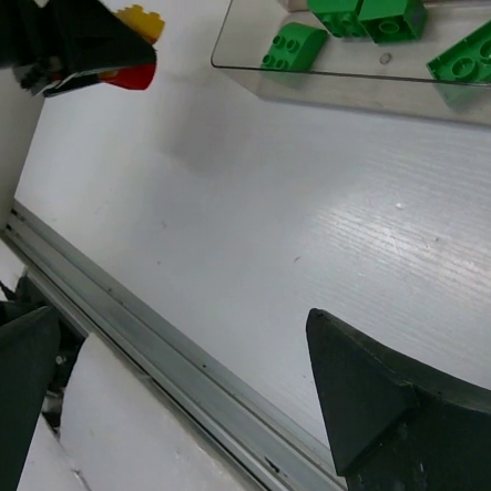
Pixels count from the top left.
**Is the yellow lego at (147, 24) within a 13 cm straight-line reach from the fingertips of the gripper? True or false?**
False

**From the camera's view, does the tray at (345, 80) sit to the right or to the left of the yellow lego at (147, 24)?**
Right

